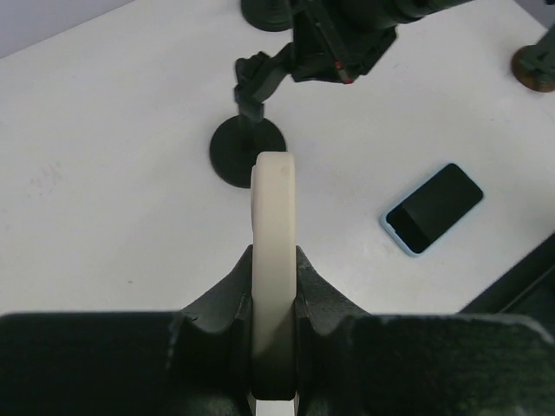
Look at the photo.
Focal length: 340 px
Question: Please estimate how far the surface at x=401, y=308 lies from the surface at x=37, y=174. In m, please. A rough figure will do. Digits only.
Answer: 0.53

Question: What's the range from the camera to the surface at x=37, y=174 in m? A rough figure will do. Digits only.
Answer: 0.48

Question: Is it the surface at x=173, y=227 or the surface at x=54, y=326 that's closer to the camera?
Answer: surface at x=54, y=326

Question: how far away is the surface at x=401, y=308 from the camera in this shot
In m, please. A rough figure will do. Digits only.
Answer: 0.44

Question: How far off is the surface at x=147, y=224 from whoever took this picture in m? A rough figure will do. Digits only.
Answer: 0.46

